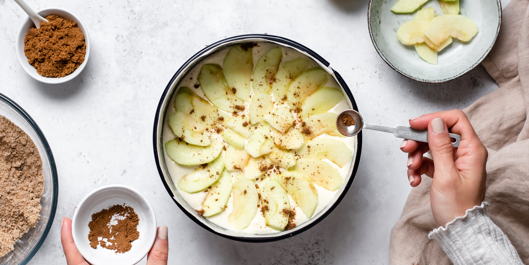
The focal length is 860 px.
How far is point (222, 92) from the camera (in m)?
1.061
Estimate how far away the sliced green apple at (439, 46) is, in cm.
108.9
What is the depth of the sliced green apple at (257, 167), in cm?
106.2
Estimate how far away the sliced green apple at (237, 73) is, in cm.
105.8
